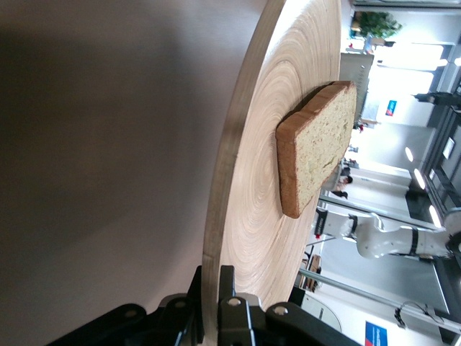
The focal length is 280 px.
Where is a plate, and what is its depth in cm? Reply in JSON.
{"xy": [263, 238], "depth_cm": 23.7}
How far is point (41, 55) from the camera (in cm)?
15.8
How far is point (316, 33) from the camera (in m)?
0.211
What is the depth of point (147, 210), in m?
0.282
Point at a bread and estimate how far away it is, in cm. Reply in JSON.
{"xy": [318, 144], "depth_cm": 24.3}
